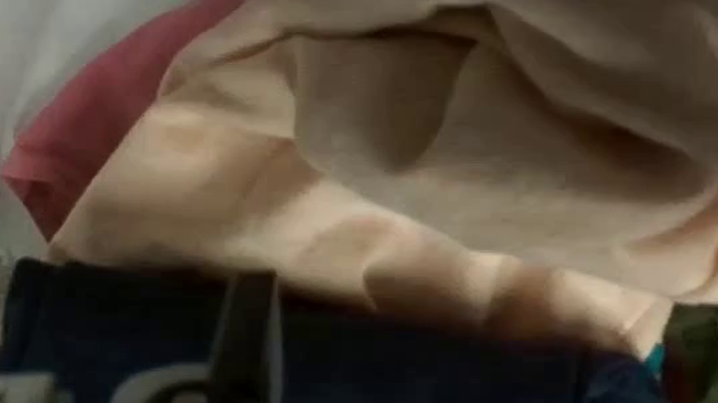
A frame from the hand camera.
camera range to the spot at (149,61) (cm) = 28
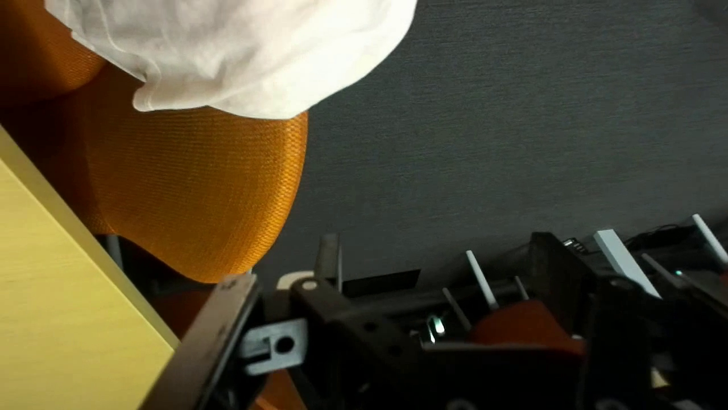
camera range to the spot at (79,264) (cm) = 47
